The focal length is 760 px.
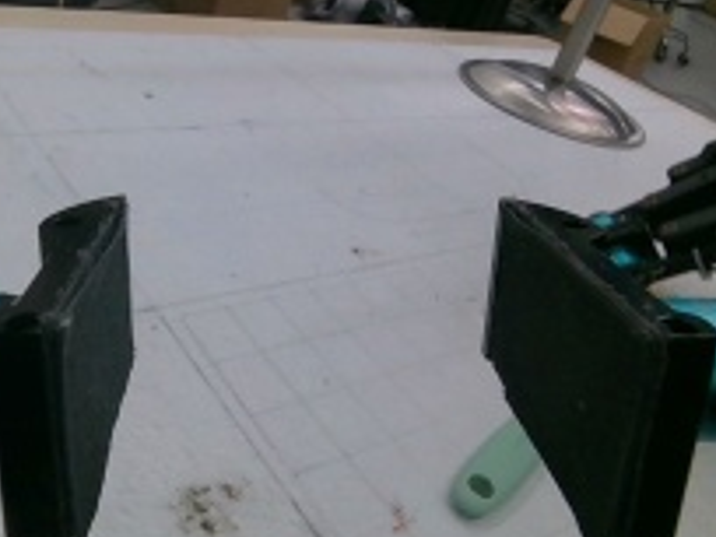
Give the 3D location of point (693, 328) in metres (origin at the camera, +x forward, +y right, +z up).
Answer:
(0.074, 0.029, -0.005)

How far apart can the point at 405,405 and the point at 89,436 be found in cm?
19.5

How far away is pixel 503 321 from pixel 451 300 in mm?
228

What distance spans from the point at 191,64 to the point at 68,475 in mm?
421

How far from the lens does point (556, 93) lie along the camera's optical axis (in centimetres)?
61.8

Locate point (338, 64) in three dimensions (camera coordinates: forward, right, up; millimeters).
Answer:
(544, -15, 146)

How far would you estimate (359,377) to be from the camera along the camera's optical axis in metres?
0.27

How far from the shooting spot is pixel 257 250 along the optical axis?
313 millimetres

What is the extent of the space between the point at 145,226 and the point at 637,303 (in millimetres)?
250

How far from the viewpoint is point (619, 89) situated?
0.73m

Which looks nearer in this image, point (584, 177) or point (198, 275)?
point (198, 275)

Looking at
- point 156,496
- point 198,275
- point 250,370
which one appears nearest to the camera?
point 156,496

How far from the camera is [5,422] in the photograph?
2.71 inches

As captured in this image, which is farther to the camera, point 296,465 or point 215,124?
point 215,124

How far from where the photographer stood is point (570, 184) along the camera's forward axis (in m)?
0.49

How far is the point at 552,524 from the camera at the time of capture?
246 mm

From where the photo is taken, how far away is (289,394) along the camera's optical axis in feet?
0.82

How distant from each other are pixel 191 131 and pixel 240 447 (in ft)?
0.68

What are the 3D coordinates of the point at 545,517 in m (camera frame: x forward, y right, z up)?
(0.246, 0.055, -0.075)

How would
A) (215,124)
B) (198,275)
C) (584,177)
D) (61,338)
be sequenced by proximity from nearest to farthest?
(61,338) → (198,275) → (215,124) → (584,177)

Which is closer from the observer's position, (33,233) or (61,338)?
(61,338)

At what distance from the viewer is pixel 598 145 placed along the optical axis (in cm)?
56.7

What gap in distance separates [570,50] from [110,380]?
1.884ft
